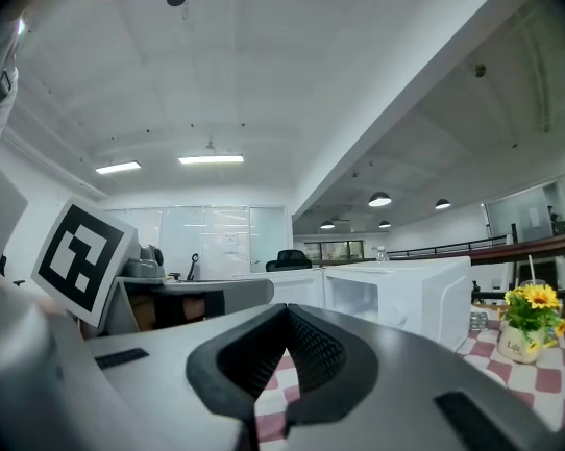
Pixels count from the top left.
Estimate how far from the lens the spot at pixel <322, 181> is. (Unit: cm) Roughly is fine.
227
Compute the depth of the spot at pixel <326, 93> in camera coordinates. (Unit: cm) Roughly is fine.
180
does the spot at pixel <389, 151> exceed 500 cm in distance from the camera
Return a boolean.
False
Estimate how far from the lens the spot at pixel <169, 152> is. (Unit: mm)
3205
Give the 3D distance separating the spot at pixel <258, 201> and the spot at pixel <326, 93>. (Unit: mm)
2656
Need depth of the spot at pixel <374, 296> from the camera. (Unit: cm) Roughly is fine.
61
